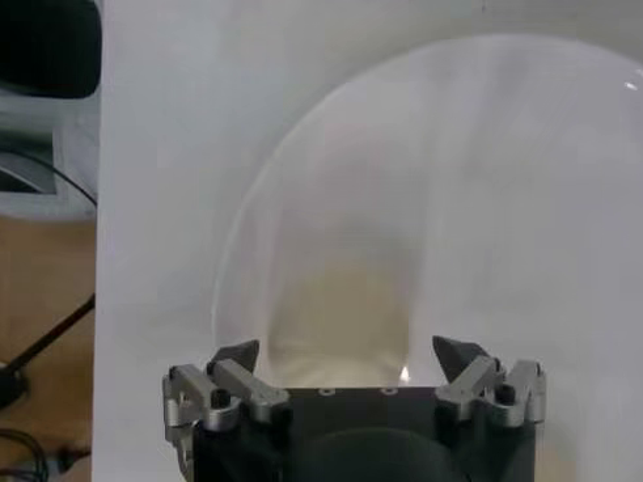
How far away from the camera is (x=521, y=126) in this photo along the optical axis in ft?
0.768

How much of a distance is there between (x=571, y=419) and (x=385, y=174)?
183 millimetres

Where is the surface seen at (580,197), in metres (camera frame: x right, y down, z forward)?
(0.147, -0.025, 0.241)

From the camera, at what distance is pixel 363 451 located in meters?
0.128

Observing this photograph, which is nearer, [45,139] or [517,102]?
[517,102]

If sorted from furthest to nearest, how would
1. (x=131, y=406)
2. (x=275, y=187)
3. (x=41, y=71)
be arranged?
(x=41, y=71)
(x=131, y=406)
(x=275, y=187)

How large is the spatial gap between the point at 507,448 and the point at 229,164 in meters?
0.194

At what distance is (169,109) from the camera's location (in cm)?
24.8

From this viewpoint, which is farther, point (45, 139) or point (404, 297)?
point (45, 139)

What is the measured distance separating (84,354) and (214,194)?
2.947ft

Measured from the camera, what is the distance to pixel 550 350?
0.249 metres

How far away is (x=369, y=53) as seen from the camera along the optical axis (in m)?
0.246

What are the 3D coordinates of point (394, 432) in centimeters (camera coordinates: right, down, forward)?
(2.3, 6.1, 13.5)

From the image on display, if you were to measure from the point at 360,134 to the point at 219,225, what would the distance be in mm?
95

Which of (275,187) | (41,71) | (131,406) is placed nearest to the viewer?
(275,187)

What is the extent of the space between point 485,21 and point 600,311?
17.9 cm

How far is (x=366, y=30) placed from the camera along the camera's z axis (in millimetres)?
245

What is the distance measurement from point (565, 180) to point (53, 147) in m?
0.787

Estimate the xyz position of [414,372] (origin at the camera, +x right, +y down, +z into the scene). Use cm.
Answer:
(5.4, 7.7, 25.0)

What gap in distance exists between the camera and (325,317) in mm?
246

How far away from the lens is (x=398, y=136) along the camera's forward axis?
0.767ft

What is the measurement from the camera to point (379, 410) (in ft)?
0.495

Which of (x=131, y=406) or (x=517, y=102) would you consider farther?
(x=131, y=406)
